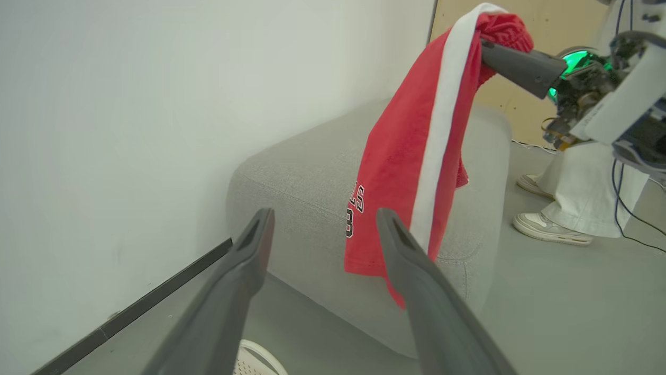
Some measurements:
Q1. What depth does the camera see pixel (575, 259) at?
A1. 84.4 centimetres.

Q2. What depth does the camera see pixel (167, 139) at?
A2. 53.7 centimetres.

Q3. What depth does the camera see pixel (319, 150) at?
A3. 60.3 centimetres.

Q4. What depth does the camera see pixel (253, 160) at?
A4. 60.1 centimetres.

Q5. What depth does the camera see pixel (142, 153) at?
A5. 50.6 centimetres.

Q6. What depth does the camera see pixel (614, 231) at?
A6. 81.2 centimetres.

